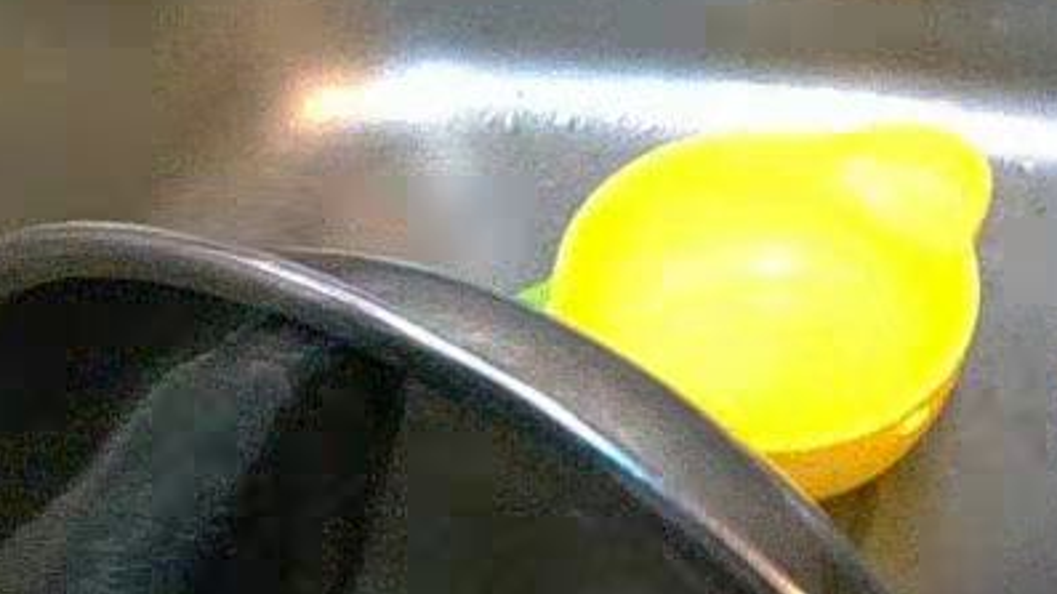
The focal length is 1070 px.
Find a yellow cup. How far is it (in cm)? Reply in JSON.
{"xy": [770, 291], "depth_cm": 27.8}
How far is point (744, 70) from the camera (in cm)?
34.8
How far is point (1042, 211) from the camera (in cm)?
33.3
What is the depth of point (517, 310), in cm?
8.8
